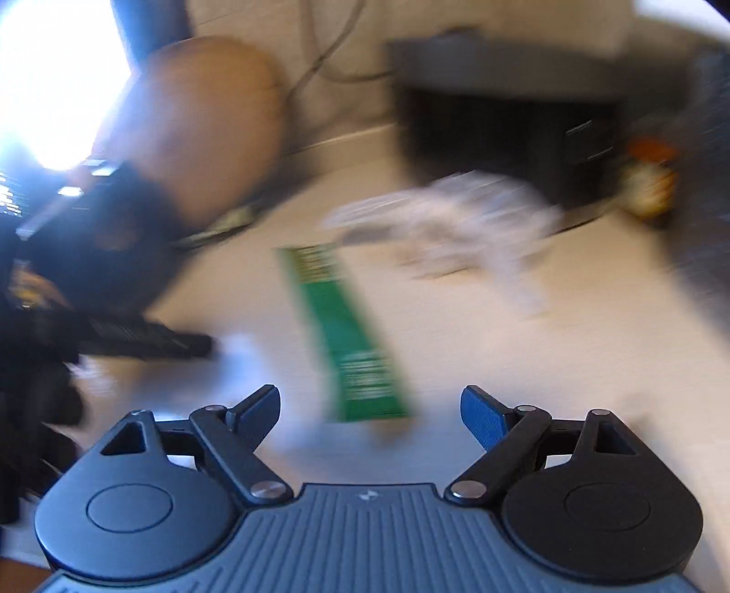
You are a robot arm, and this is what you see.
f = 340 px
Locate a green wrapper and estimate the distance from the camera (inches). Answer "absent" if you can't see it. (x=347, y=332), 12.1 in
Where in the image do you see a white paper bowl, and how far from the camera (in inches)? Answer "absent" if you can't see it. absent
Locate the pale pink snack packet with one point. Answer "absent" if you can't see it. absent
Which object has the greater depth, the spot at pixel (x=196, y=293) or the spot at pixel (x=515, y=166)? the spot at pixel (x=196, y=293)
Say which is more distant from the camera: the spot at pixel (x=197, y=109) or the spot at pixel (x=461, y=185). the spot at pixel (x=197, y=109)
